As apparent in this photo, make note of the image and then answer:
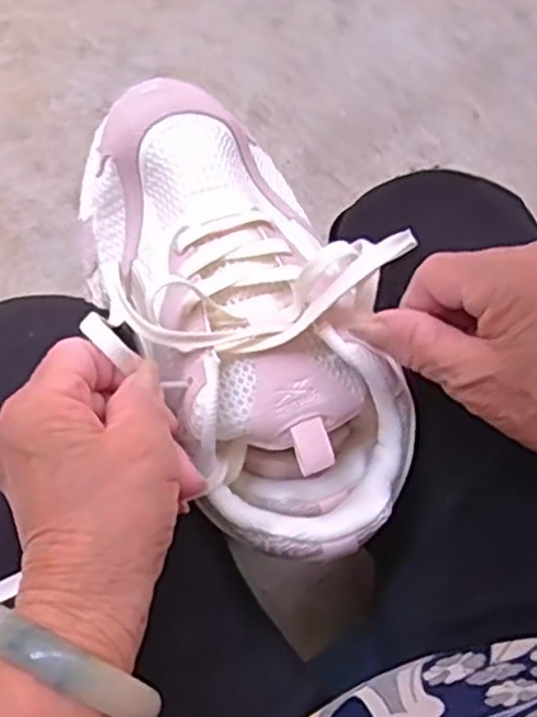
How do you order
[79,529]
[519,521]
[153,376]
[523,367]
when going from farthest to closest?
[519,521] → [153,376] → [523,367] → [79,529]

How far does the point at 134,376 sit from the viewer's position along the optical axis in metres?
0.310

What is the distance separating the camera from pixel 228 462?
1.150 ft

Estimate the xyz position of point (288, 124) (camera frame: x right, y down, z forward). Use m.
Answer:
(0.022, -0.263, 0.889)

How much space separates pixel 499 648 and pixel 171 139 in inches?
10.64

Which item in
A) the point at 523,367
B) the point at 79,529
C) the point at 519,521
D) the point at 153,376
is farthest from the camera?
the point at 519,521

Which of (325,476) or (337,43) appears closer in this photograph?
(325,476)

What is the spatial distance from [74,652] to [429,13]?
0.892 meters

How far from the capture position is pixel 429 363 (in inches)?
11.97

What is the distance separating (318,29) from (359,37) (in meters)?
0.049

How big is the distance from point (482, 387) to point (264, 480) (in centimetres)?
12.6

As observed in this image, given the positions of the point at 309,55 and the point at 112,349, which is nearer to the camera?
the point at 112,349

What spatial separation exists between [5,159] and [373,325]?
68.2 cm

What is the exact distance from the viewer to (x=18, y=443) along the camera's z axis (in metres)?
0.262

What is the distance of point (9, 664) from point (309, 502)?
0.572ft

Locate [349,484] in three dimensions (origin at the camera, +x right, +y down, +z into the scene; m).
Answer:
(0.039, 0.061, 0.375)

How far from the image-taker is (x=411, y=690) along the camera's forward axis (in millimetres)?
322

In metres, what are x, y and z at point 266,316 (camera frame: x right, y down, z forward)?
(-0.001, -0.018, 0.347)

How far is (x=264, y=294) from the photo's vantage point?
0.350m

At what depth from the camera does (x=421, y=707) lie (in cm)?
31.0

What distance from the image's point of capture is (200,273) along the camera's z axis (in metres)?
0.348

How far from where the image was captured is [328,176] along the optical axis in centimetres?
87.0

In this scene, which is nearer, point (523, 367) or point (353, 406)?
point (523, 367)
